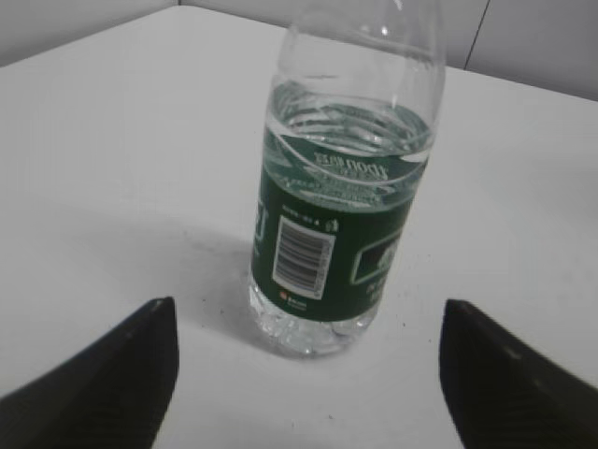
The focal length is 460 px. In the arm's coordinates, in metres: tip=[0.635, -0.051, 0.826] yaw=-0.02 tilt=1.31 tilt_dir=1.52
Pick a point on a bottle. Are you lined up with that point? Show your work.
Bottle: at (331, 191)
Going straight down, the gripper lands: below the image
Gap right in the image ≈ 0.007 m
Gap up in the image ≈ 0.046 m
Image right, in the arm's axes = (cos(yaw), sin(yaw)) = (cos(-0.02), sin(-0.02)) = (1.000, -0.020)
Image up, in the arm's axes = (-sin(yaw), cos(yaw)) = (0.020, 1.000)
Move = gap right * image right + gap up * image up = 0.007 * (1.000, -0.020) + 0.046 * (0.020, 1.000) = (0.008, 0.046) m
New position = tip + move = (0.635, -0.051) + (0.008, 0.046) = (0.643, -0.005) m
Length of the move = sqrt(0.008^2 + 0.046^2) = 0.047 m
Lined up (within 0.02 m)? 0.047 >= 0.02, so no
